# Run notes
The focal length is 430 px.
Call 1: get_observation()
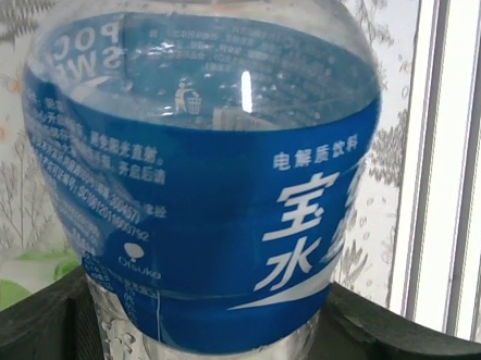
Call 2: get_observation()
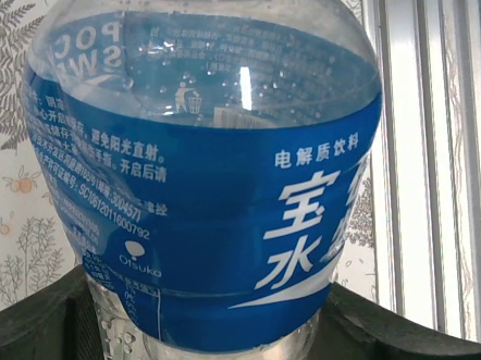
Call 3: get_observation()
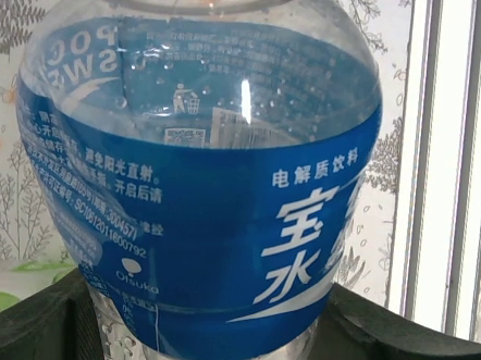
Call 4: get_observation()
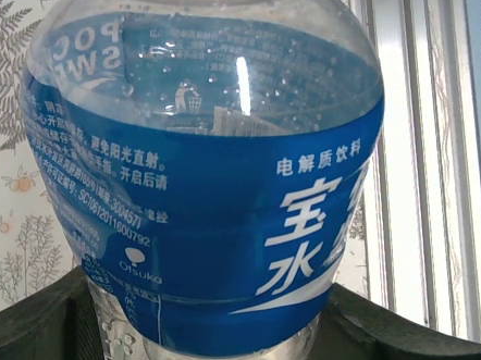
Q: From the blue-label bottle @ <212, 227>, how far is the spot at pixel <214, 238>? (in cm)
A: 0.2 centimeters
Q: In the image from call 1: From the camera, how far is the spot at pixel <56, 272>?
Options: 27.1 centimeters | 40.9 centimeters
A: 27.1 centimeters
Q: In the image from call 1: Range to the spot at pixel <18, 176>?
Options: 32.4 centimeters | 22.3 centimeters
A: 32.4 centimeters
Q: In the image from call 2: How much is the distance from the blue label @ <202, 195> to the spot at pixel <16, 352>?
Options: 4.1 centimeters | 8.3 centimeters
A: 4.1 centimeters
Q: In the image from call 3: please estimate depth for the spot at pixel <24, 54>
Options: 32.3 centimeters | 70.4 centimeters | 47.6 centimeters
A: 32.3 centimeters
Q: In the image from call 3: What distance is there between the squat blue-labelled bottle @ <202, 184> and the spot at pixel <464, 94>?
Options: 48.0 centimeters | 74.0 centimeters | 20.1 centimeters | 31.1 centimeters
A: 31.1 centimeters
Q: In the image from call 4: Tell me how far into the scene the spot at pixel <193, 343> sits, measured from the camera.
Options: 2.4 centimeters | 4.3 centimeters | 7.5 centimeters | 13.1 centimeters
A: 7.5 centimeters
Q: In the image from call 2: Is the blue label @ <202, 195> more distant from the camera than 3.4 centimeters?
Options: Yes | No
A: Yes
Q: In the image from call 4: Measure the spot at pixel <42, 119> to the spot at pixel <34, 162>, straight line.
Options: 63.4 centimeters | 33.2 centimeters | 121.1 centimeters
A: 33.2 centimeters
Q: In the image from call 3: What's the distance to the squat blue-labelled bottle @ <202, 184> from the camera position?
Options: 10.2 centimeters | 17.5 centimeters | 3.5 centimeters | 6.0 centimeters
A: 6.0 centimeters
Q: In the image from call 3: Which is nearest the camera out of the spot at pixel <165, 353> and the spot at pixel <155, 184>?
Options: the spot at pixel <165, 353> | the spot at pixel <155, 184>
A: the spot at pixel <155, 184>
